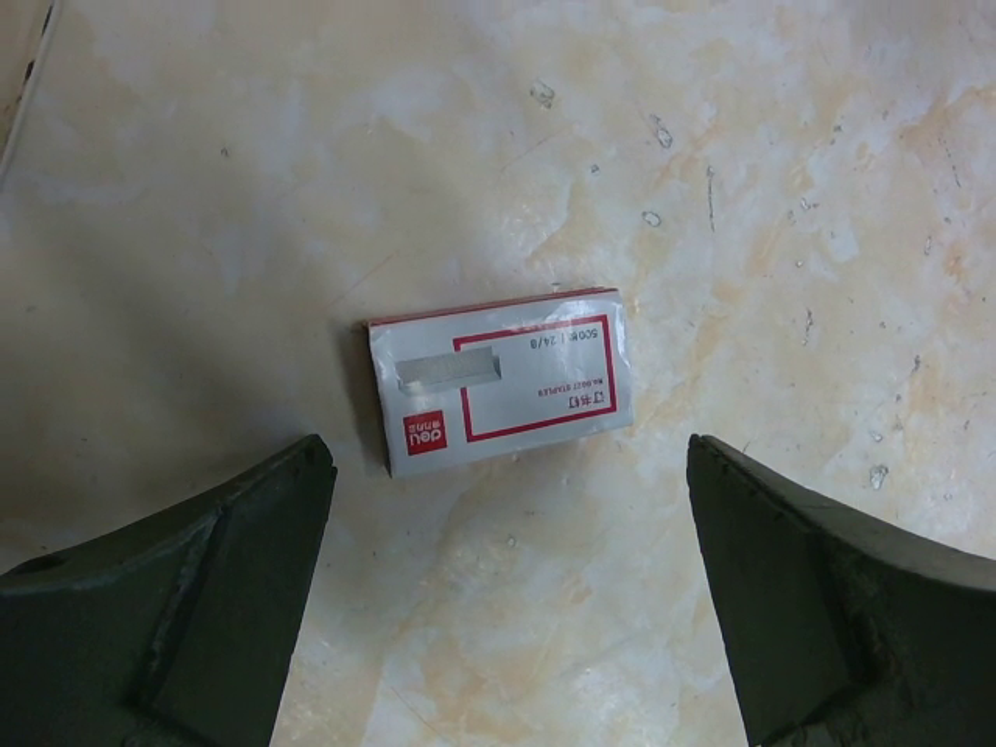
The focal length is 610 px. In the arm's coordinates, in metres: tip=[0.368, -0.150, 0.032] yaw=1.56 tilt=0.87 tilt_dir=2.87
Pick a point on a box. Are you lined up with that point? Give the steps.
Box: pixel (489, 380)
Where the gripper would land if it went straight down: (501, 448)
Gap right in the image ≈ -0.003 m
Gap up in the image ≈ 0.017 m
Image right, in the arm's axes = (cos(yaw), sin(yaw)) = (cos(1.56), sin(1.56)) = (0.011, 1.000)
Image up, in the arm's axes = (-sin(yaw), cos(yaw)) = (-1.000, 0.011)
Move = gap right * image right + gap up * image up = -0.003 * (0.011, 1.000) + 0.017 * (-1.000, 0.011) = (-0.017, -0.003) m
Target = tip + move = (0.368, -0.150) + (-0.017, -0.003) = (0.351, -0.153) m
Distance to move = sqrt((-0.017)^2 + (-0.003)^2) = 0.017 m
Lined up (within 0.02 m)? 0.017 < 0.02, so yes
